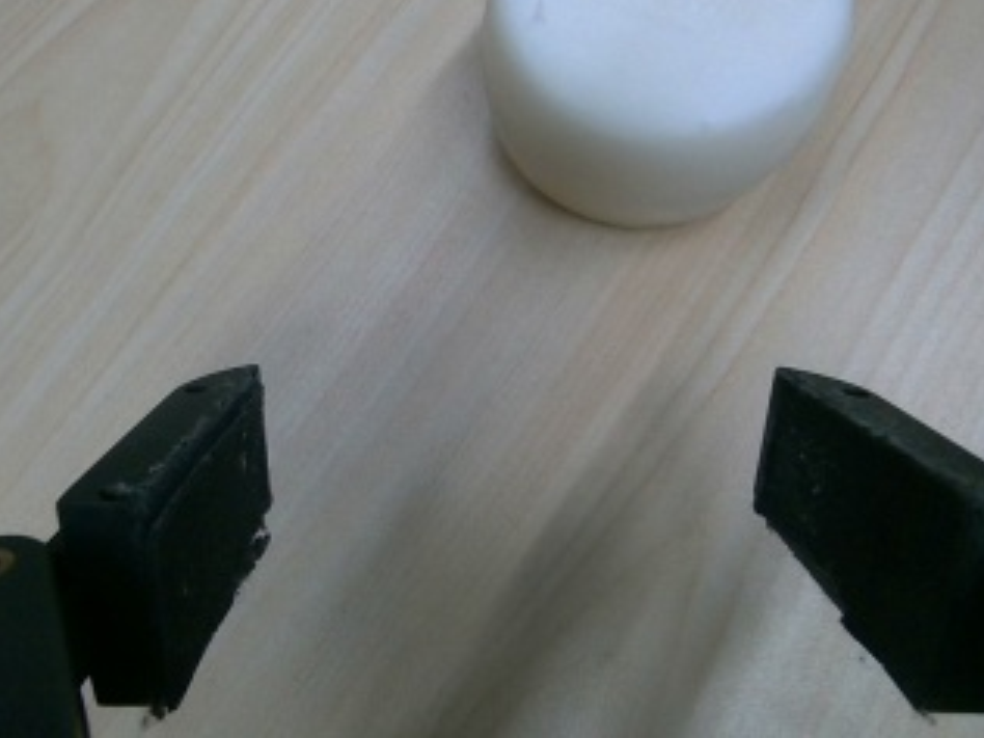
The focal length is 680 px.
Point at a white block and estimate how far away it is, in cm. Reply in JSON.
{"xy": [667, 94], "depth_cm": 11.1}
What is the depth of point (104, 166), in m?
0.162
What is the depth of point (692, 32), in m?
0.112
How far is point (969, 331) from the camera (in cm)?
13.1
